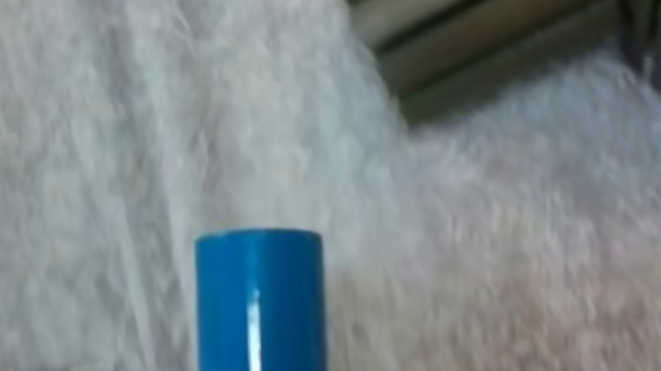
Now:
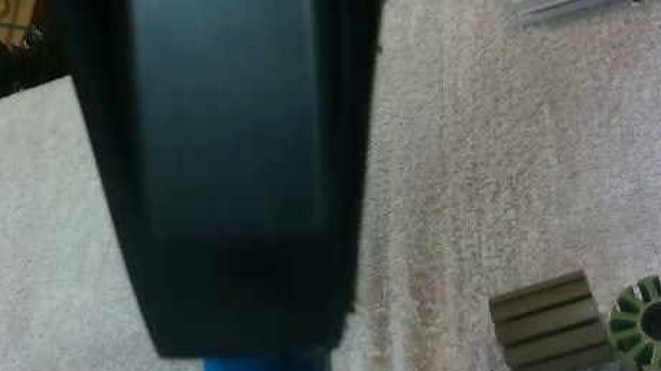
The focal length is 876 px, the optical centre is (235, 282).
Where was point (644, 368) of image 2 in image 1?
out of view
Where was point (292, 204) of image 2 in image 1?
moved
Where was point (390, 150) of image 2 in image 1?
out of view
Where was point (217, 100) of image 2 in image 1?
out of view
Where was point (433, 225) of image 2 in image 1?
out of view
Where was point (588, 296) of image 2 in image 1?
out of view
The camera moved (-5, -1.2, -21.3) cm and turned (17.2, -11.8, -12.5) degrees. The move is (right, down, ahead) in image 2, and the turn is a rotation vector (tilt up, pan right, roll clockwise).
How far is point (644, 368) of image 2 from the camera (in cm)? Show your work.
Match in image 1: out of view, so can't triangulate
Depth ≈ 33.3 cm
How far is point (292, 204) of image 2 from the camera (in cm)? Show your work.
Match in image 1: it moved, so can't triangulate
Depth ≈ 9.8 cm
